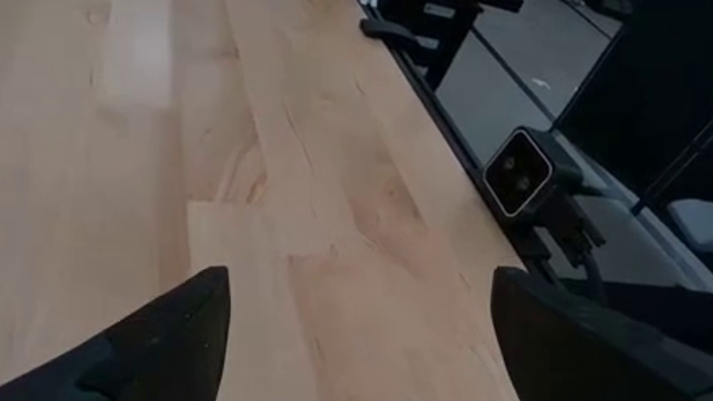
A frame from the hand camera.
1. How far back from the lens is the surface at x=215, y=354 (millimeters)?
About 95 millimeters
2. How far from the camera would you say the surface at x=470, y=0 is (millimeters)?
About 711 millimeters
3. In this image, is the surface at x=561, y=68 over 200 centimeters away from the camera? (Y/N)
Y
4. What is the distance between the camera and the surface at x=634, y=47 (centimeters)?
About 216.6 centimeters
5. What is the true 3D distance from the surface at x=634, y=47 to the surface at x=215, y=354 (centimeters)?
About 244.2 centimeters
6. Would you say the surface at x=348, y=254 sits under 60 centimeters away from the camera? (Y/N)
Y
